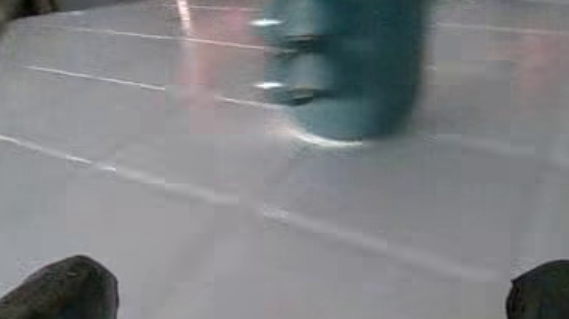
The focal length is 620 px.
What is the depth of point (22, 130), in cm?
36.3
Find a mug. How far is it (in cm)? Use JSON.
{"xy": [344, 19], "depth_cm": 25.5}
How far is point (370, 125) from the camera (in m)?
0.286
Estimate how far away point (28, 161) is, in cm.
32.0
